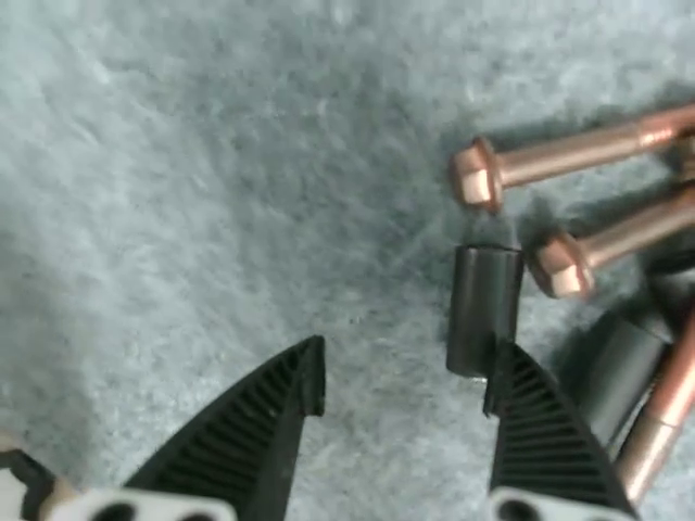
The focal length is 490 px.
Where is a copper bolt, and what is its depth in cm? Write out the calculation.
Pixel: (483, 173)
Edges: (453, 179), (660, 147)
Size in pixels = sqrt((660 - 453)**2 + (179 - 147)**2) = 209 px
Real size ~ 5.2 cm
Distance from the camera = focal length * real size / size in pixels = 490 * 5.2 / 209 = 12.2 cm
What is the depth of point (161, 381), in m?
0.150
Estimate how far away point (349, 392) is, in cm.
14.3
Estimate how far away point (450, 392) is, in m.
0.140
